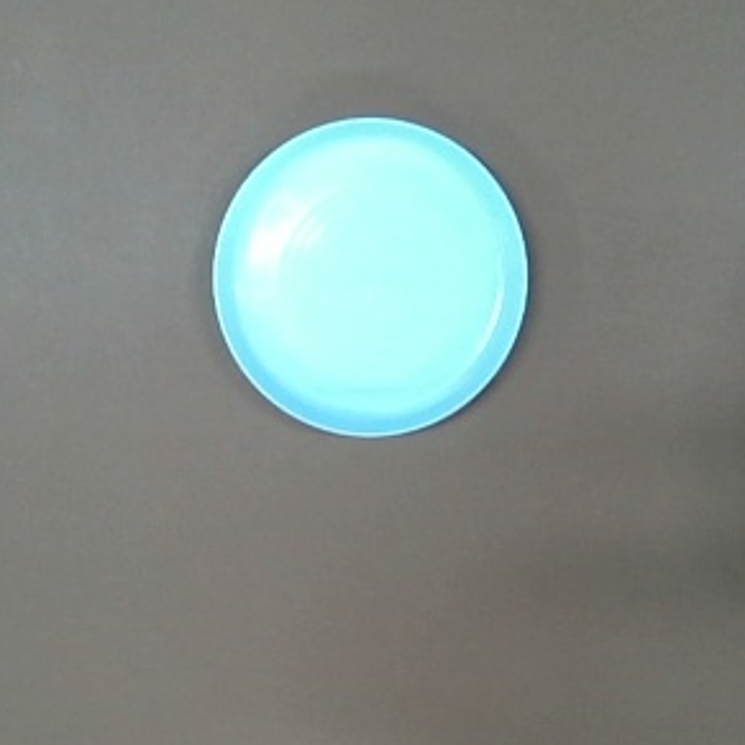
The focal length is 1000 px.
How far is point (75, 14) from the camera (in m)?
0.586
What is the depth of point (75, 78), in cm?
59.2
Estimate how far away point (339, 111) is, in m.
0.588
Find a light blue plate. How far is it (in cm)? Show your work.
Pixel: (369, 254)
Edge pixels: (369, 119), (369, 436)
Span in pixels = 436 - 119 = 317 px
Actual span: about 18.6 cm
Distance from the camera = focal length * actual span / span in pixels = 1000 * 18.6 / 317 = 58.7 cm
